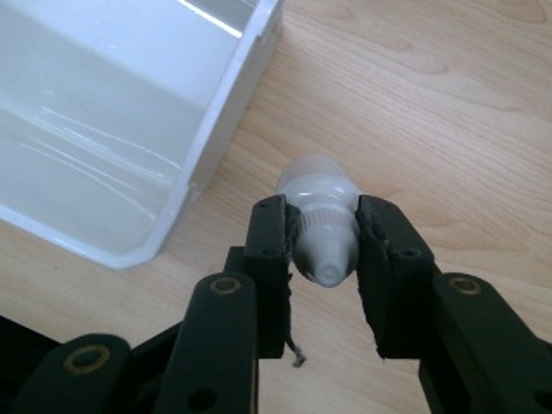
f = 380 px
depth of the spot at pixel column 532, row 23
Answer in cm. Format: JSON
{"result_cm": 26.3}
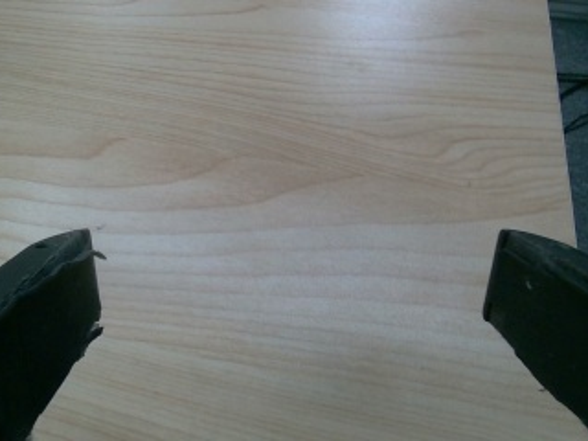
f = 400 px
depth of the spot at pixel column 289, row 416
Answer in cm. Format: JSON
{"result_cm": 13.6}
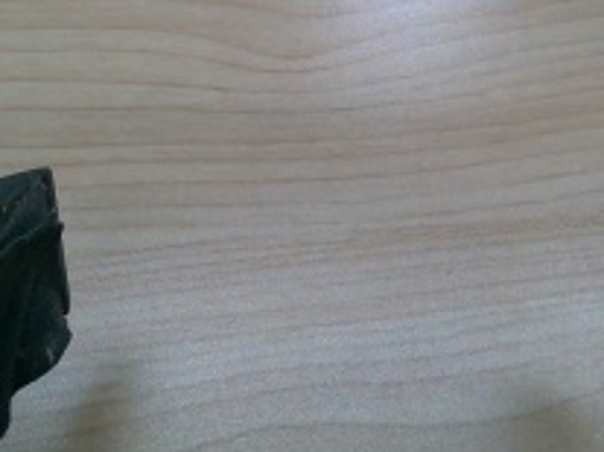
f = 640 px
depth of the spot at pixel column 433, row 325
Answer in cm. Format: JSON
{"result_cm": 14.9}
